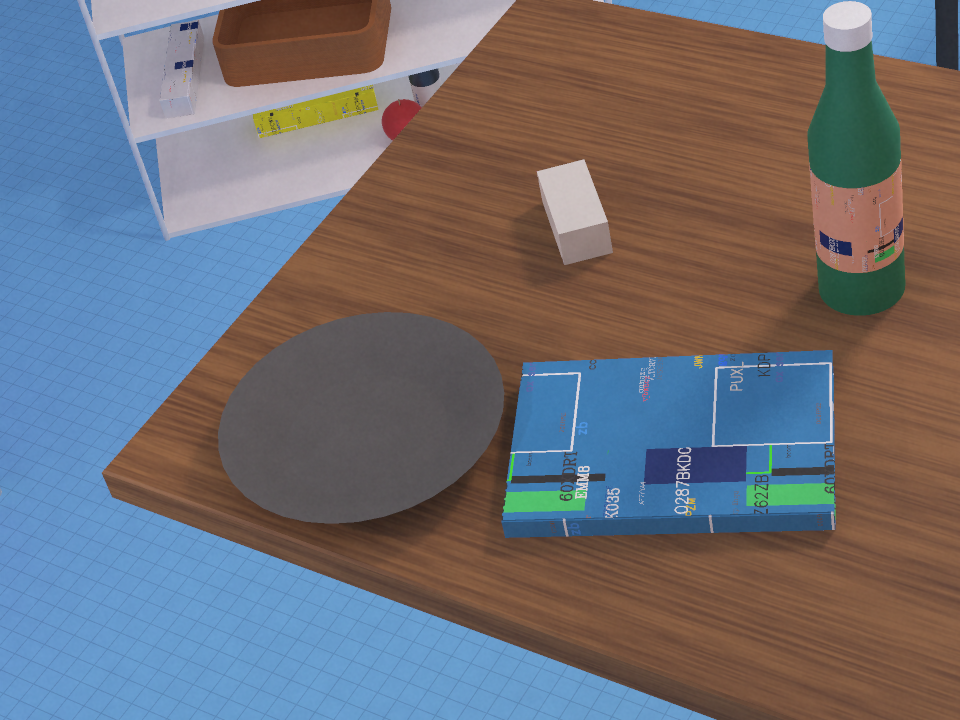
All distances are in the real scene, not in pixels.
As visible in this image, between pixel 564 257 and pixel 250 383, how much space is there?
0.250 metres

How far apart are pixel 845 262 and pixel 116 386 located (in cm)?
160.5

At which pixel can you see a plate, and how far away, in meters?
(361, 417), 1.425 meters

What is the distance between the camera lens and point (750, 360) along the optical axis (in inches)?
54.45

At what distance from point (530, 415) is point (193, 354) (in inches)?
59.39

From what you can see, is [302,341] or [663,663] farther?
[302,341]

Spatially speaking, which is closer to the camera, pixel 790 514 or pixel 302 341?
pixel 790 514

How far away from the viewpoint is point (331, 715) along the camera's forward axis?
2.343 meters

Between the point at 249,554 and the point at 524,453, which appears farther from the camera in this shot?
the point at 249,554

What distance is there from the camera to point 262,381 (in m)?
1.445

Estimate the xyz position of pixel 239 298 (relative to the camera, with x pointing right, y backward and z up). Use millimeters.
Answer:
(-340, -2895, 87)

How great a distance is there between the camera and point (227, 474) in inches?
54.24

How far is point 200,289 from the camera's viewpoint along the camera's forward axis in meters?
2.924

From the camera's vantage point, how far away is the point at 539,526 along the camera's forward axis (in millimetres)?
1317

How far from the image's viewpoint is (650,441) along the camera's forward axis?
1.345 m

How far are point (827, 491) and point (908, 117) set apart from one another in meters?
0.399

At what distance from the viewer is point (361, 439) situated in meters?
1.410

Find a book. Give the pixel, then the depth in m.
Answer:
(673, 446), 1.339 m

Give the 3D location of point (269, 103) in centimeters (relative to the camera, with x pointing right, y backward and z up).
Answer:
(-29.8, -289.6, 36.3)
